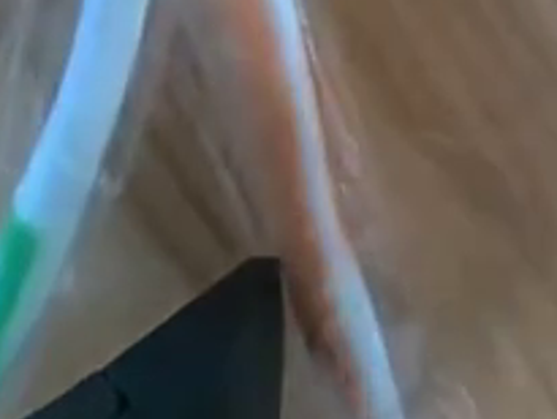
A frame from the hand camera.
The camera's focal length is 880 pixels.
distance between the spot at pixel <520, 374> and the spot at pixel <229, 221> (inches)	1.7
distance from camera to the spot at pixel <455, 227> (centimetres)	10.3
